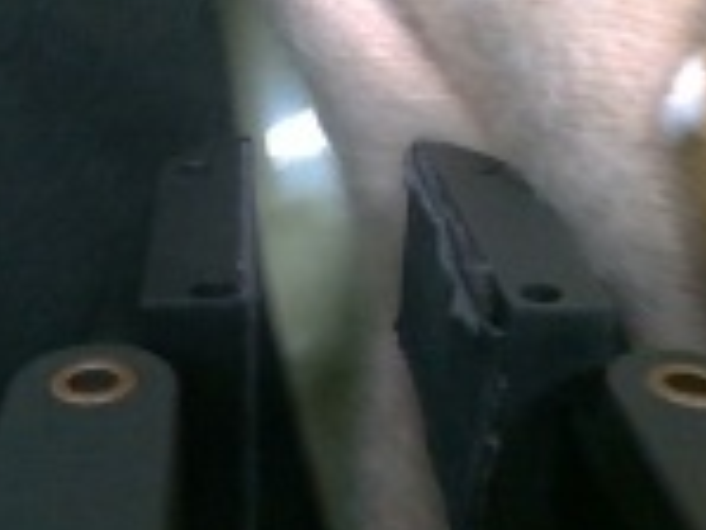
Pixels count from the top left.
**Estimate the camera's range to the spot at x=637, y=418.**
73 mm

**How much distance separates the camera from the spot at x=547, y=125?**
96 mm

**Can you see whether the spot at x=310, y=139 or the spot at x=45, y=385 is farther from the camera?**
The spot at x=310, y=139

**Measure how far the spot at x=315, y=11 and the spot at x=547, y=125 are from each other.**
25 mm

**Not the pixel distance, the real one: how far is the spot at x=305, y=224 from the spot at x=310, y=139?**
9 mm

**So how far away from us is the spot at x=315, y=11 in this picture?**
102 mm

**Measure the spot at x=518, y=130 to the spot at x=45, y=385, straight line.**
50 mm

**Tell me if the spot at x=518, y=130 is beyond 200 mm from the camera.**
No

